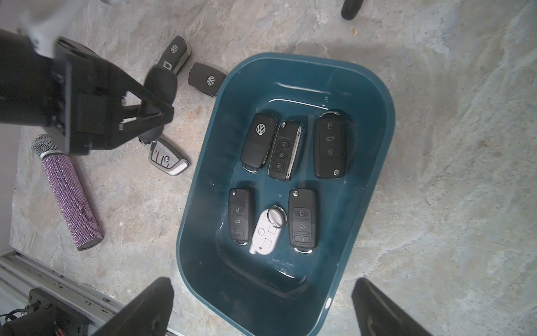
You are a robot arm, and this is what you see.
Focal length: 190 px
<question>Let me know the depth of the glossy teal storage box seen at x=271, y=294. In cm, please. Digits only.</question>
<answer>23.0</answer>
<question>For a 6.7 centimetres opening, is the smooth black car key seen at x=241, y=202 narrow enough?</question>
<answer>Yes</answer>
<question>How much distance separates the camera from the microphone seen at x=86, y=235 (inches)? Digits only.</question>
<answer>13.4</answer>
